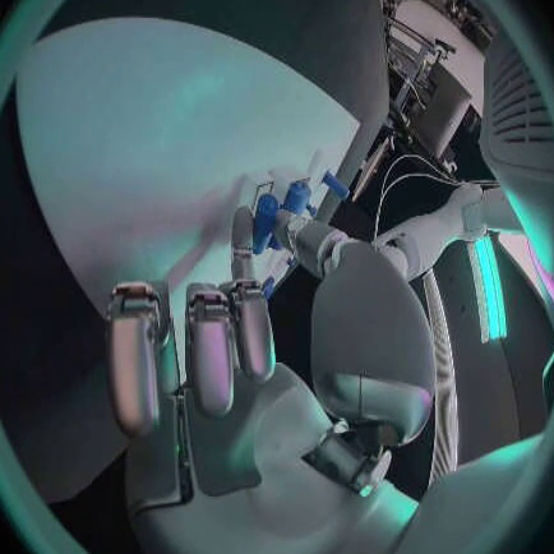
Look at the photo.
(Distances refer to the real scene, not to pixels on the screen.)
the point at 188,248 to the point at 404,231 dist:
420 mm
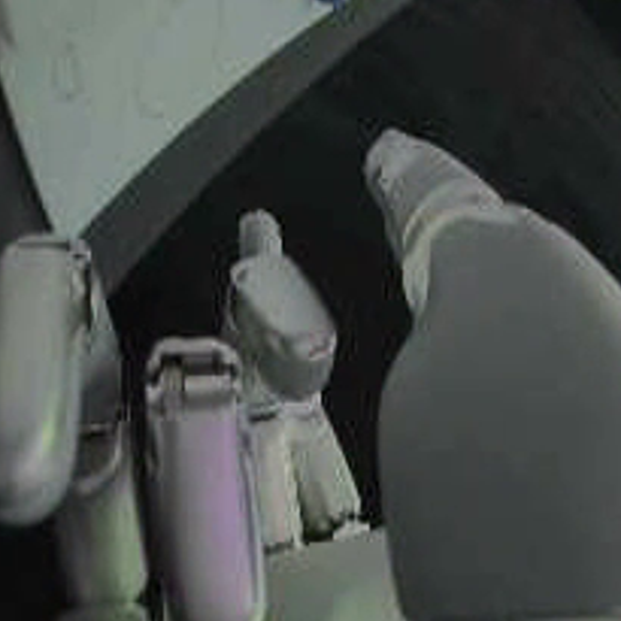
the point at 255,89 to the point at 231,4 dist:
112 mm
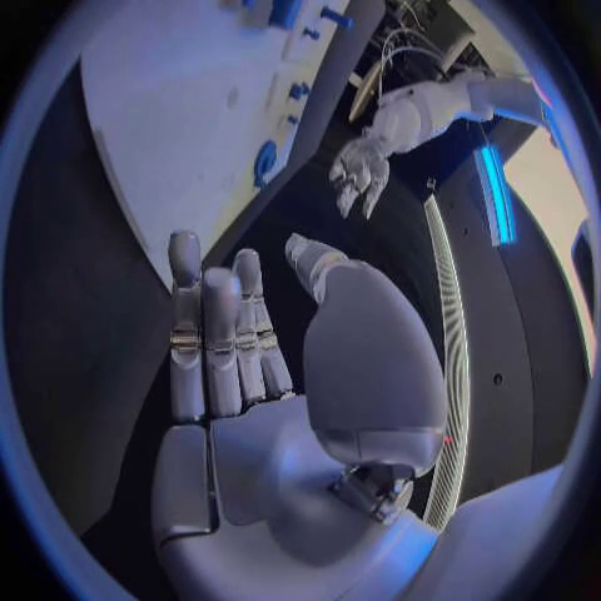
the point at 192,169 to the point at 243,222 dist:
235 mm
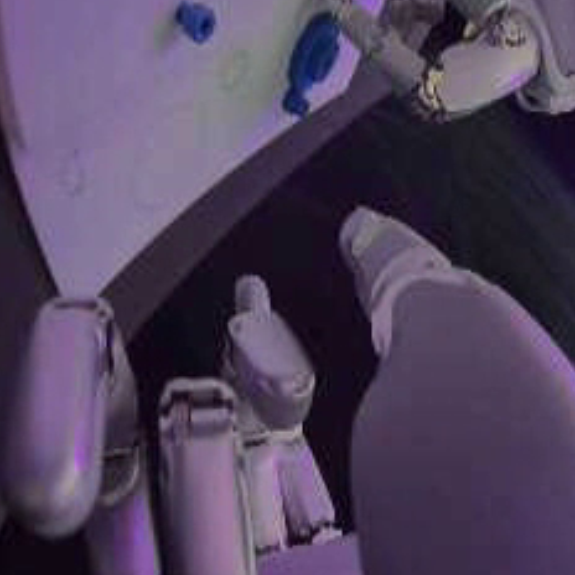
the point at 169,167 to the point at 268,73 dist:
100 mm
